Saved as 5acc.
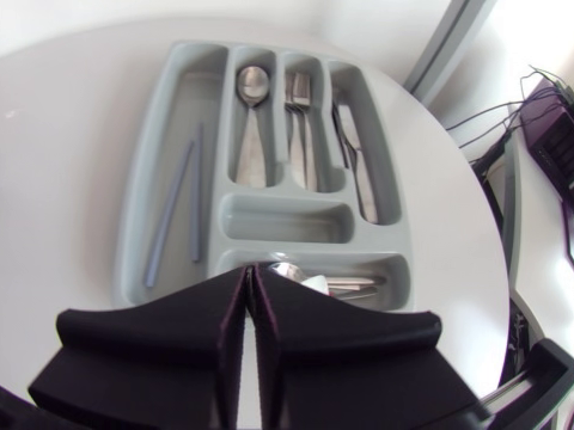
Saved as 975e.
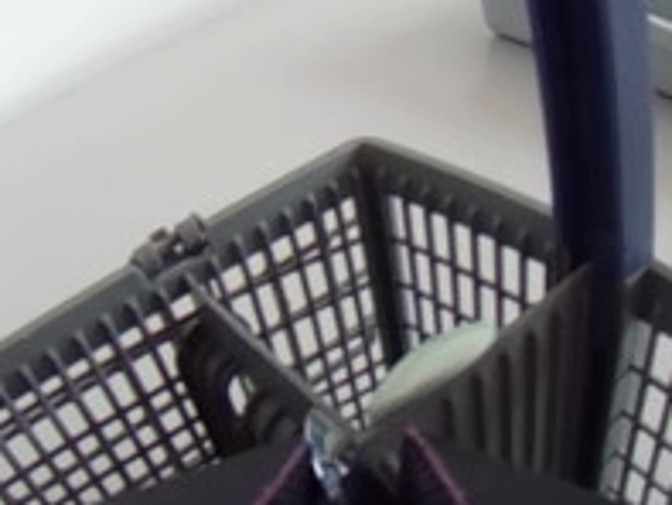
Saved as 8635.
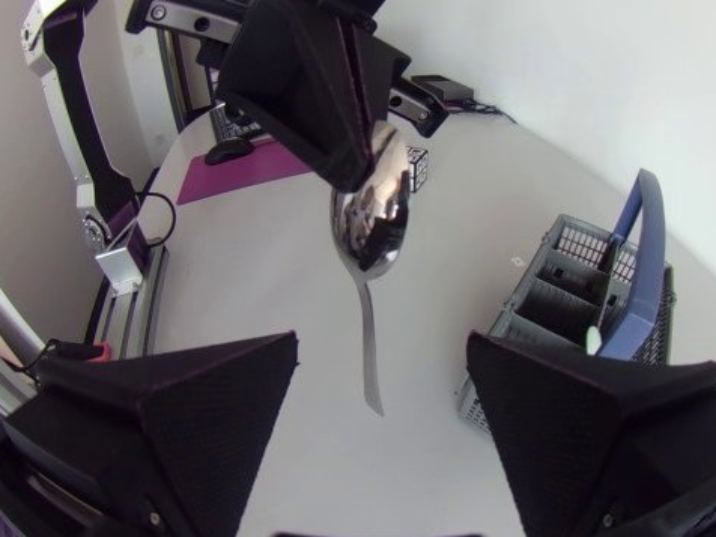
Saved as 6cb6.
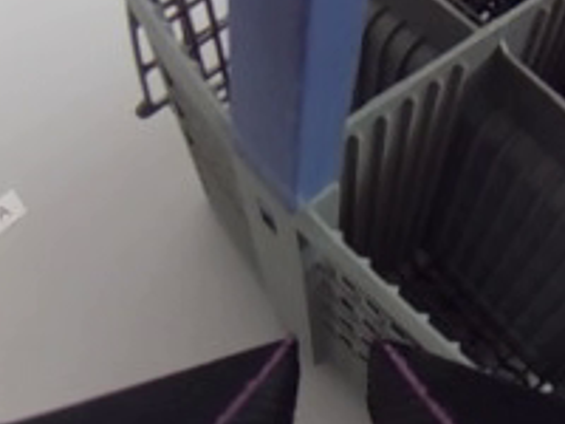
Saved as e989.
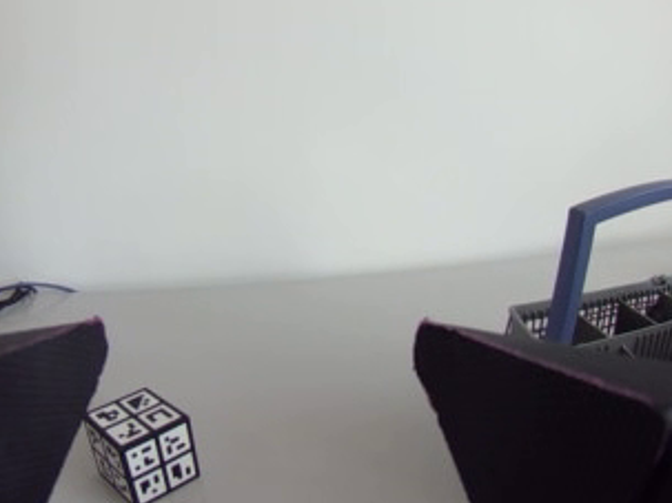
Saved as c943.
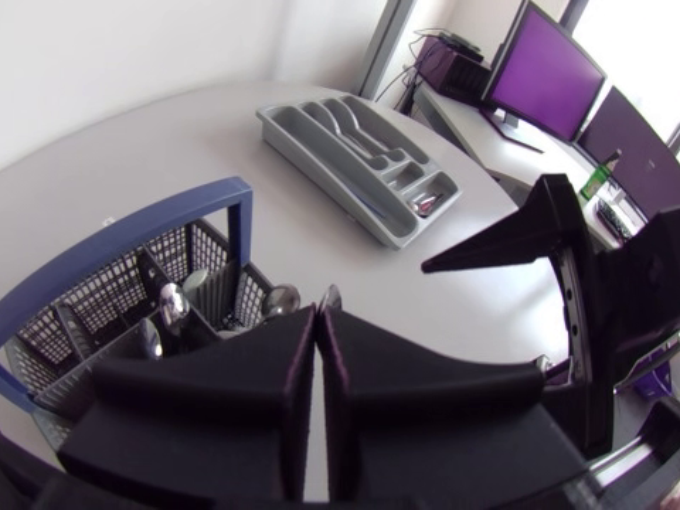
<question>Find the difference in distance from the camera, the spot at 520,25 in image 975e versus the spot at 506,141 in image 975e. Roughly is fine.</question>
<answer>How much farther the spot at 520,25 in image 975e is than the spot at 506,141 in image 975e from the camera: 76 mm.</answer>
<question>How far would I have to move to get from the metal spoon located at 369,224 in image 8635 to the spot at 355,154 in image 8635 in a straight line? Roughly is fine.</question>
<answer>Straight-line distance, the metal spoon located at 369,224 in image 8635 to the spot at 355,154 in image 8635: 20 mm.</answer>
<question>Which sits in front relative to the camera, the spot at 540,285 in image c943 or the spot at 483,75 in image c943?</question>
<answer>Comparing how far the spot at 540,285 in image c943 and the spot at 483,75 in image c943 are from the camera, the nearer is the spot at 540,285 in image c943.</answer>
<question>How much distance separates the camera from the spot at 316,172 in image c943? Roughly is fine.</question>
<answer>Seen from the camera, the spot at 316,172 in image c943 lies at a depth of 515 mm.</answer>
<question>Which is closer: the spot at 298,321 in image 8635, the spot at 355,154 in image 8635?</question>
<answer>Of the spot at 298,321 in image 8635 and the spot at 355,154 in image 8635, the camera is closer to the spot at 355,154 in image 8635.</answer>
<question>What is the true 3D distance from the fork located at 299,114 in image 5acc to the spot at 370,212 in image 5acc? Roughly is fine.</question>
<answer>The segment joining the fork located at 299,114 in image 5acc and the spot at 370,212 in image 5acc has a length of 159 mm.</answer>
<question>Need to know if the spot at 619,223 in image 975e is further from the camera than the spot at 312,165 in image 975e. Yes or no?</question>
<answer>no</answer>
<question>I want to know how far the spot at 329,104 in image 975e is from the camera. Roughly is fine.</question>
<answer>The spot at 329,104 in image 975e appears at a camera distance of 470 mm.</answer>
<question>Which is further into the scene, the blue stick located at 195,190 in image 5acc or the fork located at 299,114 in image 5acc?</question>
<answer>Of the blue stick located at 195,190 in image 5acc and the fork located at 299,114 in image 5acc, the one farther from the camera is the fork.</answer>
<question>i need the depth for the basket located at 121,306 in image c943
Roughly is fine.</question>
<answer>The basket located at 121,306 in image c943 appears at a camera distance of 270 mm.</answer>
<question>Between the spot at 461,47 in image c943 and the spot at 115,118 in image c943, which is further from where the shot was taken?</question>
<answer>Checking the spot at 115,118 in image c943 against the spot at 461,47 in image c943, the farther from the camera turns out to be the spot at 461,47 in image c943.</answer>
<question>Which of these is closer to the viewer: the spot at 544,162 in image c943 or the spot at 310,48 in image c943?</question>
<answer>Between the spot at 544,162 in image c943 and the spot at 310,48 in image c943, the one that comes first in depth is the spot at 310,48 in image c943.</answer>
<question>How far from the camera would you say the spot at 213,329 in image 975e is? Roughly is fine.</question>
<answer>Relative to the camera, the spot at 213,329 in image 975e sits at a depth of 178 mm.</answer>
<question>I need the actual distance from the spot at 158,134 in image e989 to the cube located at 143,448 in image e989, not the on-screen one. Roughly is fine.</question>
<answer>The 3D distance between the spot at 158,134 in image e989 and the cube located at 143,448 in image e989 comes to 526 mm.</answer>
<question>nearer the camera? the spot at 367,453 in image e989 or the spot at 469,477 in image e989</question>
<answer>Comparing the spot at 367,453 in image e989 with the spot at 469,477 in image e989, the nearer to the camera is the spot at 469,477 in image e989.</answer>
